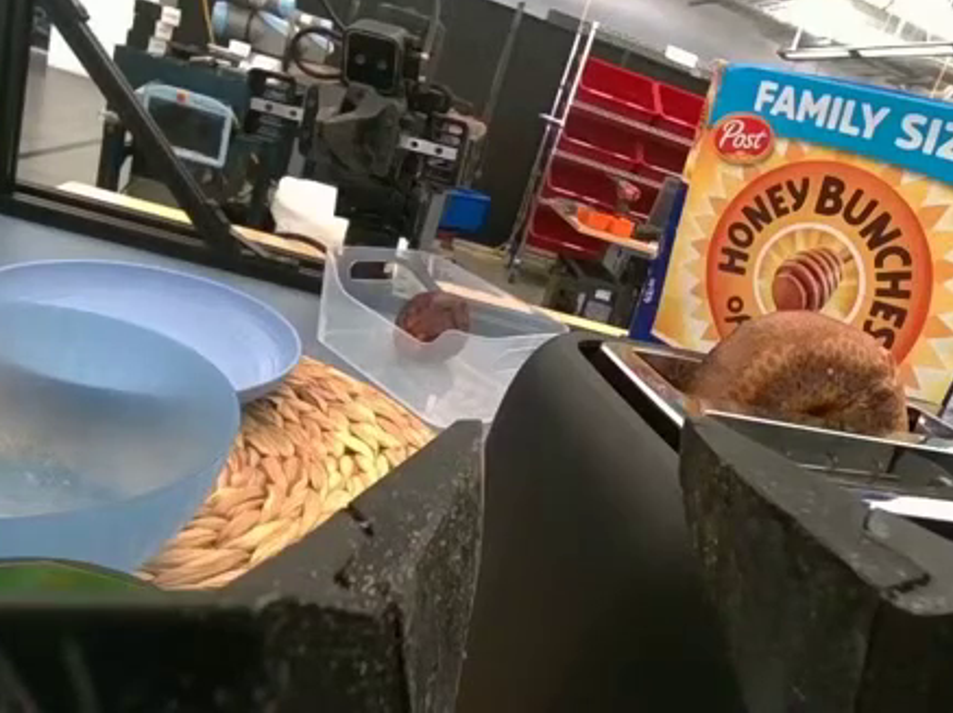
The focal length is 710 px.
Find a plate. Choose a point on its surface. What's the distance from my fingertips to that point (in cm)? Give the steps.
Where the fingertips would meet: at (580, 444), depth ≈ 10.9 cm
Plate: at (151, 297), depth ≈ 50.4 cm
Ahead = object depth - fingertip depth = 50.4 - 10.9 = 39.5 cm
Right of the fingertips ≈ -27.0 cm
Down from the fingertips ≈ -3.8 cm
Distance = √(ahead² + right² + down²) = √(39.5² + (-27.0)² + (-3.8)²) = 48.0 cm
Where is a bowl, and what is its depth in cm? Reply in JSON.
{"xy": [25, 421], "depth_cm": 33.3}
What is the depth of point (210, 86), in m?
2.45
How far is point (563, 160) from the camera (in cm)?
392.9
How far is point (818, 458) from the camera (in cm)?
22.3
